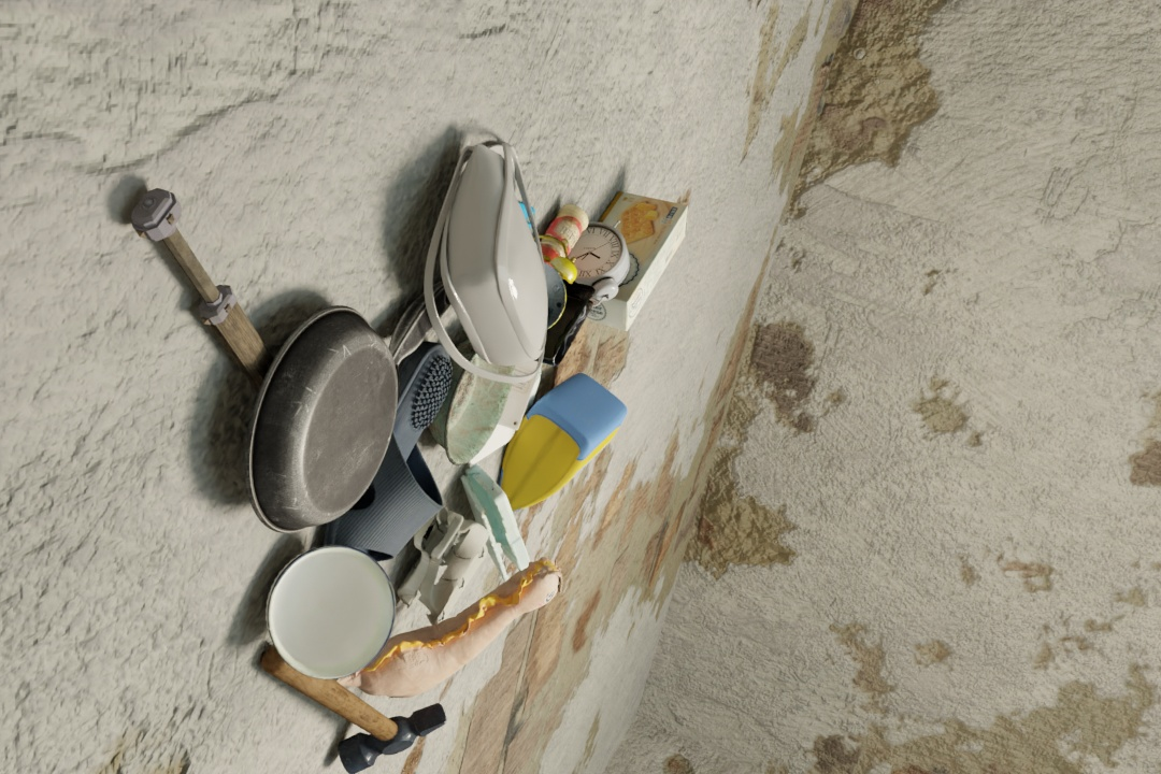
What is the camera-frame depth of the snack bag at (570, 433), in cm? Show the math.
Edge pixels: (504, 493), (608, 390)
Actual size across the line of sight ≈ 20.5 cm
Size in the image = √((608 - 504)² + (493 - 390)²) = 146 px
Focal length ≈ 990 px
Distance from the camera = focal length · actual size / size in the image = 990 · 20.5 / 146 = 139.0 cm
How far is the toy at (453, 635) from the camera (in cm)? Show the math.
Edge pixels: (348, 687), (561, 574)
Actual size across the line of sight ≈ 27.1 cm
Size in the image = √((561 - 348)² + (687 - 574)²) = 241 px
Distance from the camera = focal length · actual size / size in the image = 990 · 27.1 / 241 = 111.3 cm
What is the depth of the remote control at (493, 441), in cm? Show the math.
Edge pixels: (468, 463), (518, 426)
Actual size across the line of sight ≈ 7.9 cm
Size in the image = √((518 - 468)² + (463 - 426)²) = 62 px
Distance from the camera = focal length · actual size / size in the image = 990 · 7.9 / 62 = 126.1 cm
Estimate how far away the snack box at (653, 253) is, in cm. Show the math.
Edge pixels: (648, 197), (623, 330)
Actual size across the line of sight ≈ 18.4 cm
Size in the image = √((648 - 623)² + (330 - 197)²) = 135 px
Distance from the camera = focal length · actual size / size in the image = 990 · 18.4 / 135 = 134.9 cm
